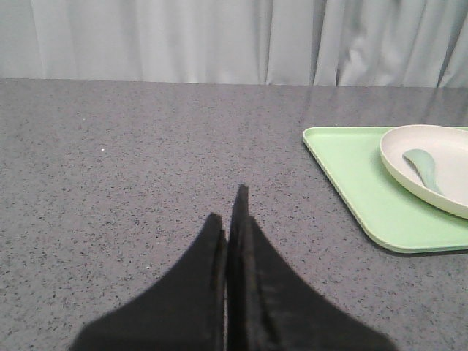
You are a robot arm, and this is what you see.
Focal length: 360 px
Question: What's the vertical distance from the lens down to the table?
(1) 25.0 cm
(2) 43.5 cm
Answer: 1

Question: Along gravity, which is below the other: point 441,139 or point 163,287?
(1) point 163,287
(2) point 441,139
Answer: 2

